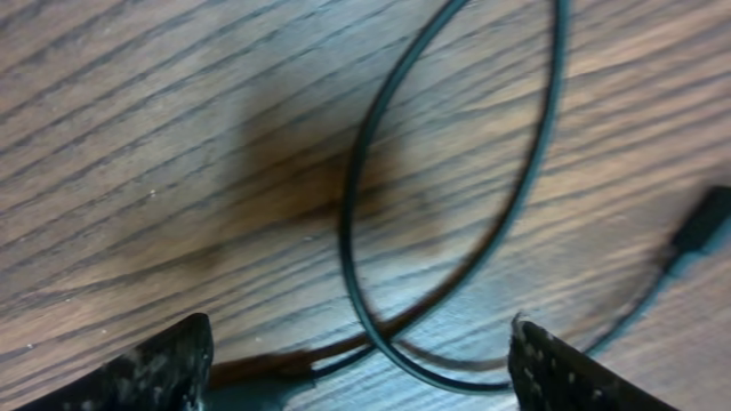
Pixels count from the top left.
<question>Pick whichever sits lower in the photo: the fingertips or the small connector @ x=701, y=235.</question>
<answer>The fingertips.</answer>
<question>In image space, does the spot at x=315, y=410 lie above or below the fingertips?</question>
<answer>Below.</answer>
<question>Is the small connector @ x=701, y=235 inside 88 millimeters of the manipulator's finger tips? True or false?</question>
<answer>False.</answer>
